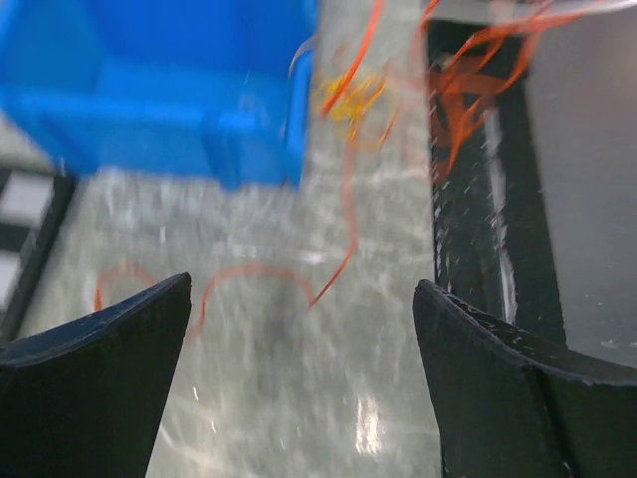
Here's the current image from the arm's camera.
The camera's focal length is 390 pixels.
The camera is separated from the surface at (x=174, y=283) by 0.135m.
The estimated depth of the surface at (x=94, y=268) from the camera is 0.340m.
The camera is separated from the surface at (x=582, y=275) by 0.376m.
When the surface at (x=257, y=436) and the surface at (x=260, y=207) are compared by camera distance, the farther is the surface at (x=260, y=207).
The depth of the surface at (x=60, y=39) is 0.338m.
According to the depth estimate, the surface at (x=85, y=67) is 0.376m from the camera.
